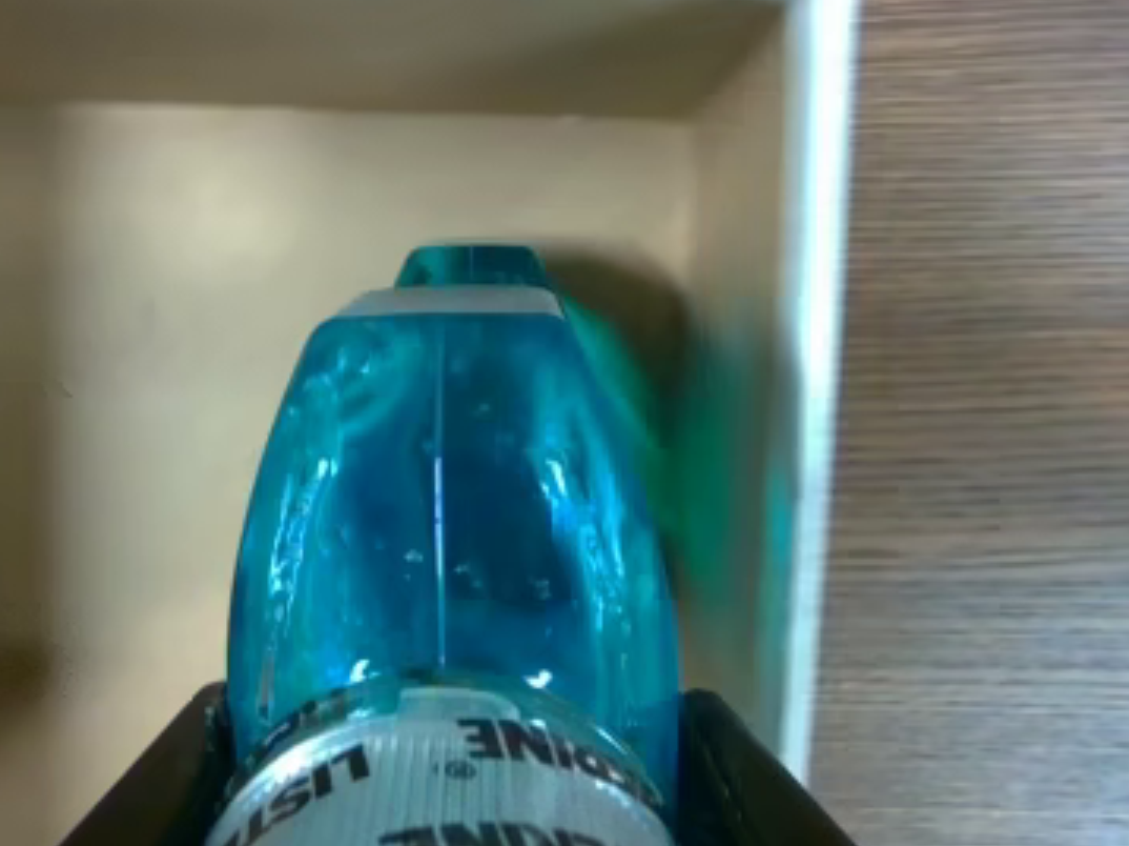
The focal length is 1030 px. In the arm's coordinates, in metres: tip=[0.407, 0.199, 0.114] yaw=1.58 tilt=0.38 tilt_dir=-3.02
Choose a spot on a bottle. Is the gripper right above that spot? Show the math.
Bottle: pixel (449, 607)
Spot straight below the gripper: (515, 491)
Gap right in the picture ≈ -0.002 m
Gap up in the picture ≈ 0.016 m, ignoring height (the point only appears below the landing spot because of the viewpoint)
Picture right, in the arm's axes = (cos(yaw), sin(yaw)) = (cos(1.58), sin(1.58)) = (-0.009, 1.000)
Picture up, in the arm's axes = (-sin(yaw), cos(yaw)) = (-1.000, -0.009)
Move = gap right × picture right + gap up × picture up = -0.002 × (-0.009, 1.000) + 0.016 × (-1.000, -0.009) = (-0.016, -0.002) m
Target = tip + move = (0.407, 0.199) + (-0.016, -0.002) = (0.391, 0.197) m
Length of the move = √((-0.016)² + (-0.002)²) = 0.016 m
Lined up (within 0.02 m)? 0.016 < 0.02, so yes
